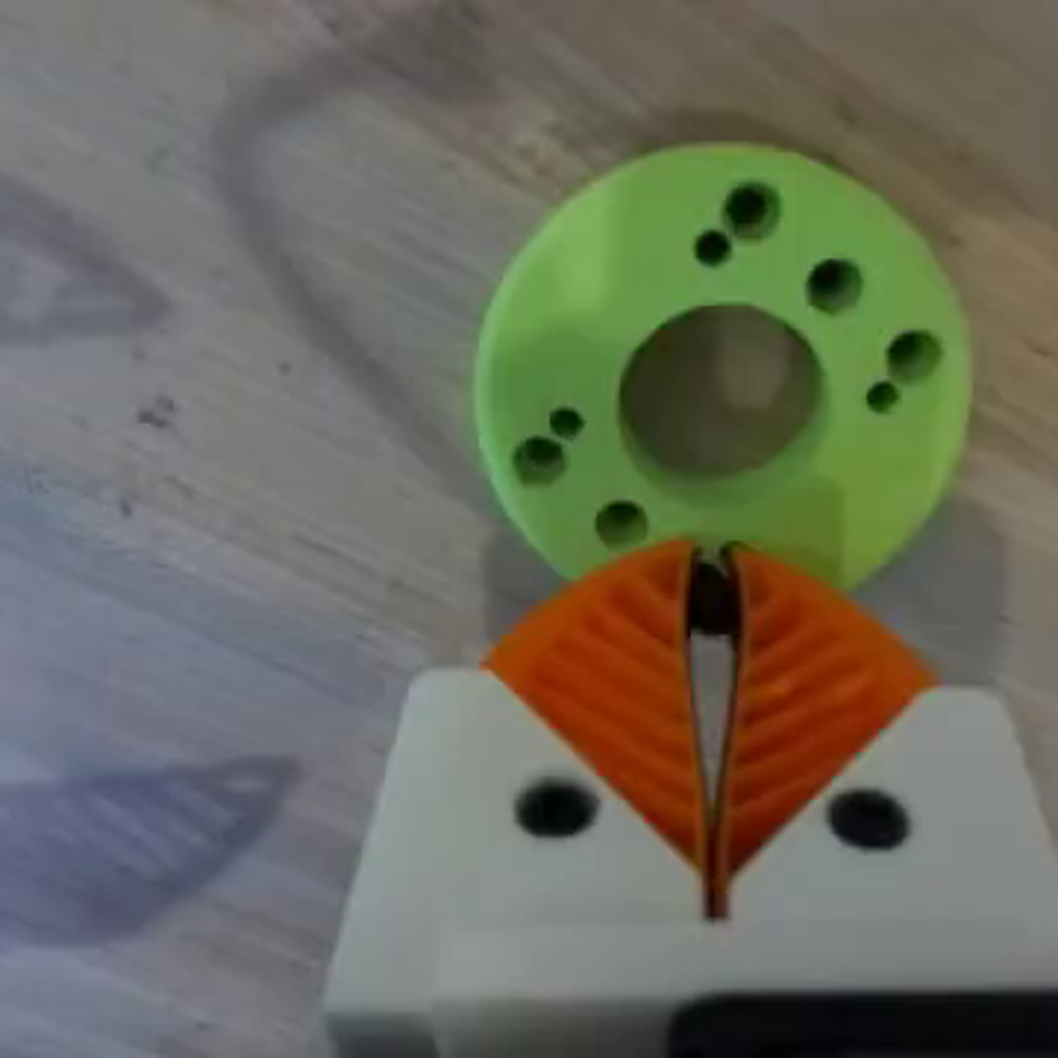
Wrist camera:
> The green disc — how wide is it in reality? No need to be exact. Answer in a sentence.
I'd put it at 9 cm.
> i need the depth for the green disc
No need to be exact. Tell me briefly.
Close to 18 cm.
